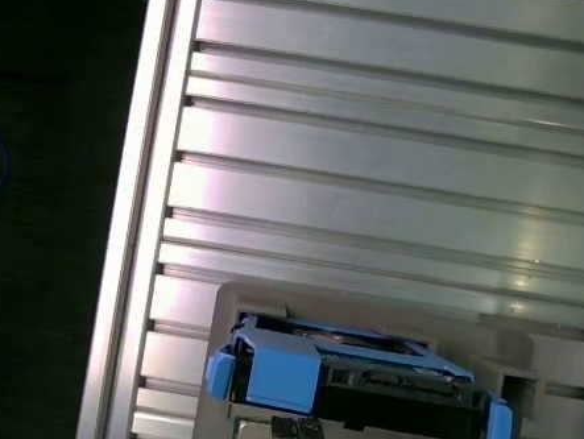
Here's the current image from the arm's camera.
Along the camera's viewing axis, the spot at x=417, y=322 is 36 cm out.
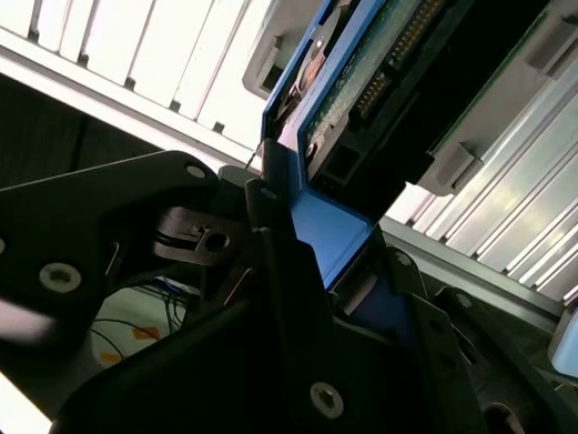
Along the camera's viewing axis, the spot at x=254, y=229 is 10 cm out.
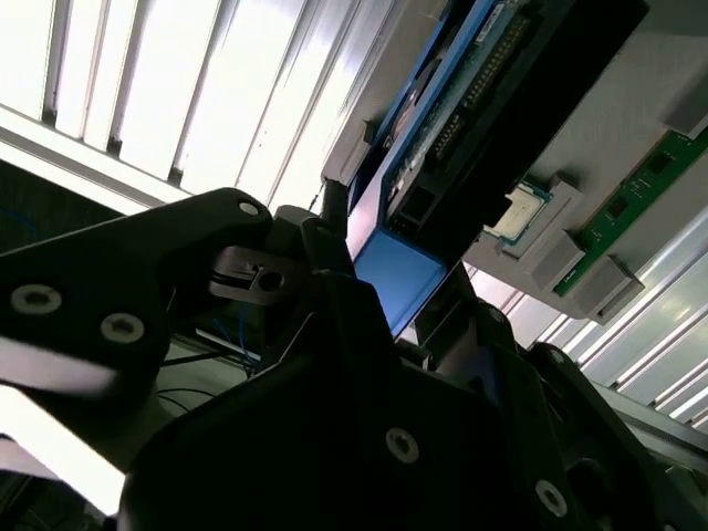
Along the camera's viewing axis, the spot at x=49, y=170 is 28 cm out.
